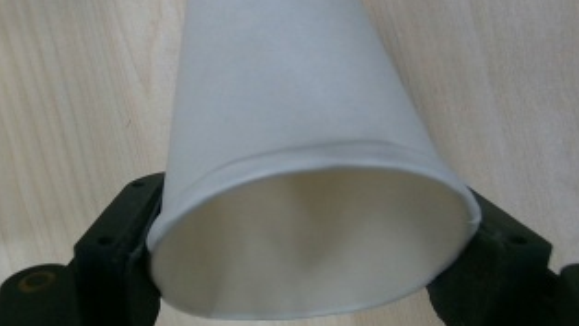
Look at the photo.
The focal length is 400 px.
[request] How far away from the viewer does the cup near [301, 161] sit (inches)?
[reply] 2.1
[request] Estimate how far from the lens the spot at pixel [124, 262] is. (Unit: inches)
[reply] 2.6
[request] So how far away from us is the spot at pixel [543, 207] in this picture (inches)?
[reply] 7.0
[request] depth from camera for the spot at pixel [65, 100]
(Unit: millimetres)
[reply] 196
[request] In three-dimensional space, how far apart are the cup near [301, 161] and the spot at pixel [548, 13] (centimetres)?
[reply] 17.1
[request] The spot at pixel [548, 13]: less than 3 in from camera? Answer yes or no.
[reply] no
